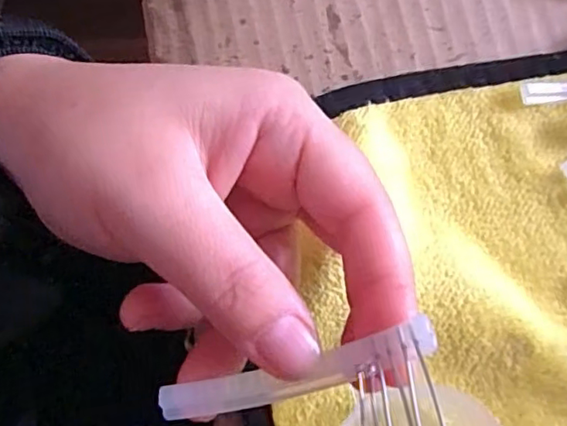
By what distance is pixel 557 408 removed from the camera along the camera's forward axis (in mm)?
193

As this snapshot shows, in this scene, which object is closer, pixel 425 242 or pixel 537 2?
pixel 425 242

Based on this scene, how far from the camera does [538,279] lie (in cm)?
20.1

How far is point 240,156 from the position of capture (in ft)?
0.45

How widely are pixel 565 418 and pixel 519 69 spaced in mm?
120

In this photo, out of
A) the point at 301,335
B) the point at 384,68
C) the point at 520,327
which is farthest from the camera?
the point at 384,68

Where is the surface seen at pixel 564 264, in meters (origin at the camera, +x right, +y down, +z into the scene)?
(0.096, 0.017, 0.203)

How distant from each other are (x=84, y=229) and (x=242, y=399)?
0.06m

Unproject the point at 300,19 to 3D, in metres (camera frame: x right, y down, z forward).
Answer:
(0.006, -0.072, 0.212)

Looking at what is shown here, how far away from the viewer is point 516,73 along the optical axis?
0.21 meters

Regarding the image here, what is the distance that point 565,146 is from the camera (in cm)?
20.9

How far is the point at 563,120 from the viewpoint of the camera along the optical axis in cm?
21.0

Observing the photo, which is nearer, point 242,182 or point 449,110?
point 242,182

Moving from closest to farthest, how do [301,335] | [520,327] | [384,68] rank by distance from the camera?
[301,335] < [520,327] < [384,68]

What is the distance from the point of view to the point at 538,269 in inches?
7.95

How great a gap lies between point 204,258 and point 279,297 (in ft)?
0.06

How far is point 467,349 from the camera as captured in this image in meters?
0.19

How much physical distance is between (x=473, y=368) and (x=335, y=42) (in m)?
0.12

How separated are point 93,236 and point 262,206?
0.04 m

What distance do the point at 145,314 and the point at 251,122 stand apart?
0.177 ft

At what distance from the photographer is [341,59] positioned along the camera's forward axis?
0.691 ft

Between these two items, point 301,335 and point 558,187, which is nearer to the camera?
point 301,335

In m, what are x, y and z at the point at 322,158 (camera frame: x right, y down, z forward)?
(0.009, -0.013, 0.136)
